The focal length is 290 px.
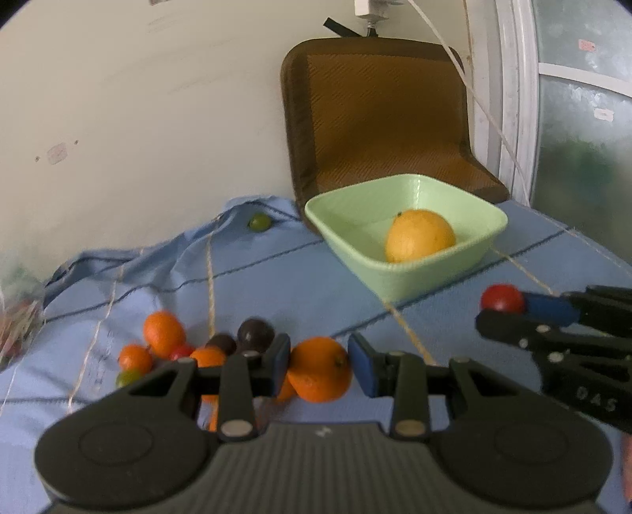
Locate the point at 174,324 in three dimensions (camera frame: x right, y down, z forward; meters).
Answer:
(-0.124, 0.044, 0.220)

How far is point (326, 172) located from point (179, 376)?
41.0 centimetres

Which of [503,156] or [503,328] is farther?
[503,156]

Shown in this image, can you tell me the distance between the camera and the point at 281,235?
1.327ft

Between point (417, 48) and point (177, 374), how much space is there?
0.540m

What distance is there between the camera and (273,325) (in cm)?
25.1

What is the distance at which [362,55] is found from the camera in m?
0.348

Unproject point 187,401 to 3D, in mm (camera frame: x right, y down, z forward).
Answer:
(-39, 37, 72)

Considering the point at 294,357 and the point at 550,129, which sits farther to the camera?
the point at 550,129

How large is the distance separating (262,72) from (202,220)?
9.41 inches

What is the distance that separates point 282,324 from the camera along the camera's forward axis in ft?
0.818

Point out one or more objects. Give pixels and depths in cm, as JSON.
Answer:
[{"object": "small round orange fruit", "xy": [320, 369], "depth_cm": 13.6}, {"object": "pale green square plastic bowl", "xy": [490, 233], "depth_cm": 23.3}]

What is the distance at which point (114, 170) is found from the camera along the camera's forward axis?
0.324 m

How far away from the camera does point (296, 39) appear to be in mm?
328

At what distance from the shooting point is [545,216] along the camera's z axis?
1.174ft

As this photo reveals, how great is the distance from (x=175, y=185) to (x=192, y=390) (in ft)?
1.250

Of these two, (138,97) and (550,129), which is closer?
(138,97)

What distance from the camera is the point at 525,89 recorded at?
14.26 inches
